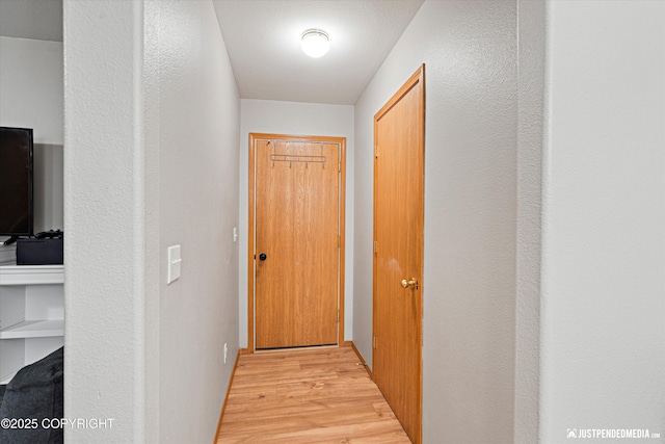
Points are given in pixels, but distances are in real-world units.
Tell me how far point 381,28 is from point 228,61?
1110 mm

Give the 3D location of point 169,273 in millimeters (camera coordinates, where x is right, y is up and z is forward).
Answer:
(-517, -165, 1036)

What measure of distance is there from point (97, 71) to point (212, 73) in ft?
3.79

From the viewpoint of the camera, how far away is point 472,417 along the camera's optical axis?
4.25 ft

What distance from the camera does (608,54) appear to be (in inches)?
33.3

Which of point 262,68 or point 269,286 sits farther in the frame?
point 269,286

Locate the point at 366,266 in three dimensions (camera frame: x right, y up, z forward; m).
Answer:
(0.30, -0.40, 2.91)

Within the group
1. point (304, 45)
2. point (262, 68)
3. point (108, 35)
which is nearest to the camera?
point (108, 35)

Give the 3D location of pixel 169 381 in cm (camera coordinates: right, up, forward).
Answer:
(-53, -51, 106)

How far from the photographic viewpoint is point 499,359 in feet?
3.74

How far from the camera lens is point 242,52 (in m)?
2.33

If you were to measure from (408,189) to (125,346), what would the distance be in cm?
159

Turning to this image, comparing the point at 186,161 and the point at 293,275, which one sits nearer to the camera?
the point at 186,161

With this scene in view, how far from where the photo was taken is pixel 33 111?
5.81 feet

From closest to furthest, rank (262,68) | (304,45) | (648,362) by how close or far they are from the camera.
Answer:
(648,362) → (304,45) → (262,68)

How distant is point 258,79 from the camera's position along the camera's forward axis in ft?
9.11

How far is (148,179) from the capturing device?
829 millimetres

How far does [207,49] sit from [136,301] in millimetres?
1396

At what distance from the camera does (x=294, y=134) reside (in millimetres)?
3283

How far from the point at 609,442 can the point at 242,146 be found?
3.14 metres

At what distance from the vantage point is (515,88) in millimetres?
1061

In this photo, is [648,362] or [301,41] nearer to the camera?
[648,362]

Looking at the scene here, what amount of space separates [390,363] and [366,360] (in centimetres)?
70
